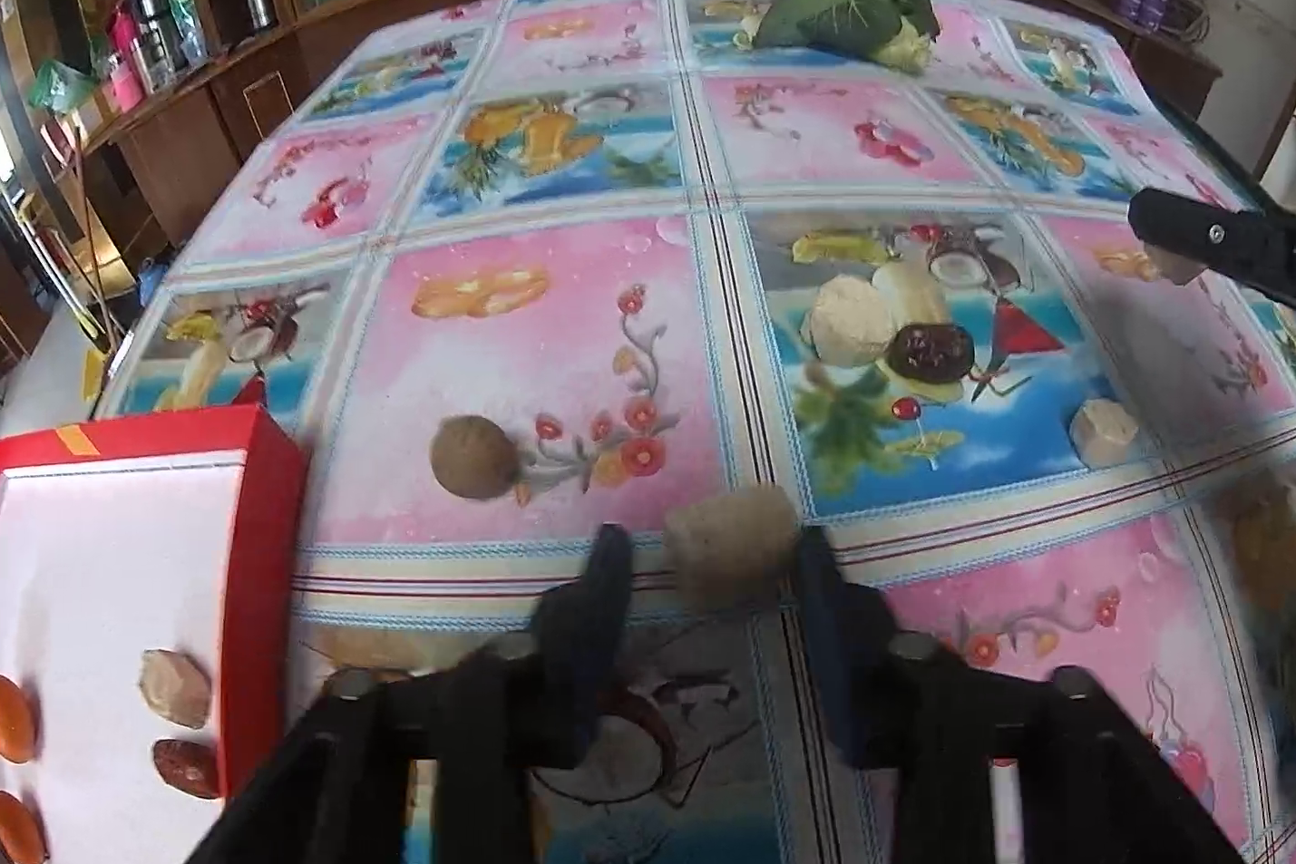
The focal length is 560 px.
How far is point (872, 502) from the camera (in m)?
0.143
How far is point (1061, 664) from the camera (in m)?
0.113
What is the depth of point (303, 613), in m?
0.117
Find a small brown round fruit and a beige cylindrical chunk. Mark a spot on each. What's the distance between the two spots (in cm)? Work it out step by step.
Small brown round fruit: at (474, 459), depth: about 13.1 cm
Beige cylindrical chunk: at (726, 548), depth: about 11.2 cm
Gap in the image plane: about 6.5 cm
Depth gap = 13.1 - 11.2 = 1.9 cm
Total distance = sqrt(gap in the image plane^2 + depth gap^2) = sqrt(6.5^2 + 1.9^2) = 6.8 cm
